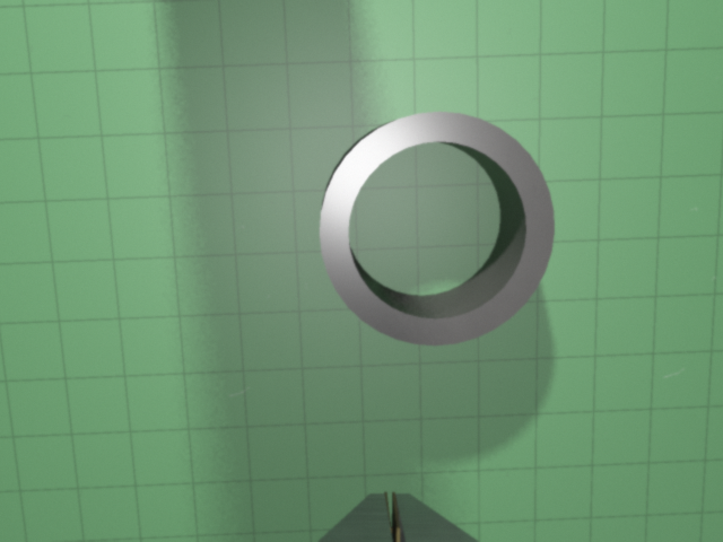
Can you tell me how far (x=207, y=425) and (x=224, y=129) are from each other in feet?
0.492

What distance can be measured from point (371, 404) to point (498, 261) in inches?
3.91

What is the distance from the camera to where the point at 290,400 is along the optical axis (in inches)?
14.51

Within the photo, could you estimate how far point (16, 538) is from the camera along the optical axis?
37.6 cm

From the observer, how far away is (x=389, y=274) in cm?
35.9

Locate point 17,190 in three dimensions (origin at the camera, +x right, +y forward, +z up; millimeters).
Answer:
(-166, 343, 39)

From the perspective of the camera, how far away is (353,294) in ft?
1.019

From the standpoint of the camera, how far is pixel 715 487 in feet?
1.272

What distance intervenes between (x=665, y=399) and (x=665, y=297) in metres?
0.054

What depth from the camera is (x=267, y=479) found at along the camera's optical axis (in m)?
0.376

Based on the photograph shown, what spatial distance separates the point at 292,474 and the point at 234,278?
0.355 ft

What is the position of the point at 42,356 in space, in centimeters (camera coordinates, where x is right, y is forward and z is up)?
(-16.0, 35.9, -4.3)

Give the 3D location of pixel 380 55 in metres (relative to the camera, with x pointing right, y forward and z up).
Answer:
(0.009, 0.340, 0.101)

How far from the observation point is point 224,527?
1.246 ft

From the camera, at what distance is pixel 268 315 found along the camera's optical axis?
0.360 metres

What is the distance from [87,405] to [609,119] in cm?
29.6

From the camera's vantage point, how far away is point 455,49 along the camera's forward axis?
34.1 cm
